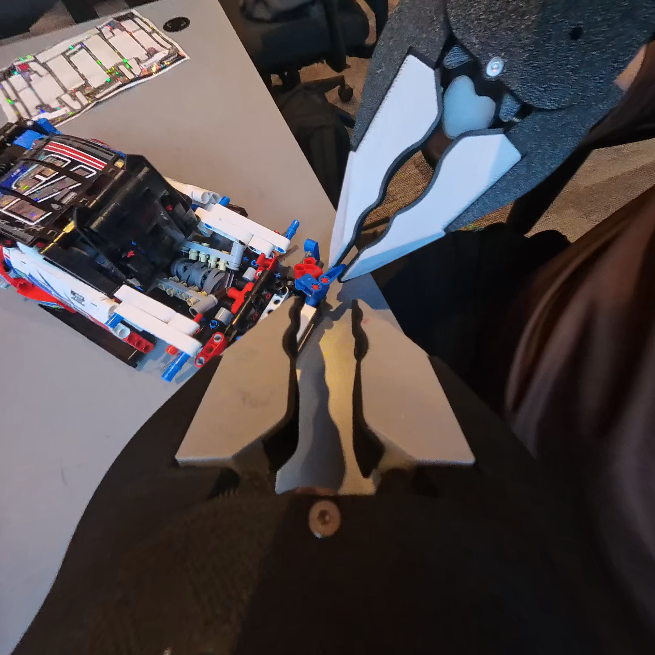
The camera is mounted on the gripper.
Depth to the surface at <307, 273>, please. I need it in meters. Close to 0.164m.
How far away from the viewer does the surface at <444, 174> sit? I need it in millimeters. Estimated at 127mm.
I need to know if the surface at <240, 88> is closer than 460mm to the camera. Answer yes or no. yes
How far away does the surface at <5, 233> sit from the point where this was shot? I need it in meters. Maybe 0.147m.
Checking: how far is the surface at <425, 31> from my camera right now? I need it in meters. Estimated at 0.109m.
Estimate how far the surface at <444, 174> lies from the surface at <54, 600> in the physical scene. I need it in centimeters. Close to 17.2cm.
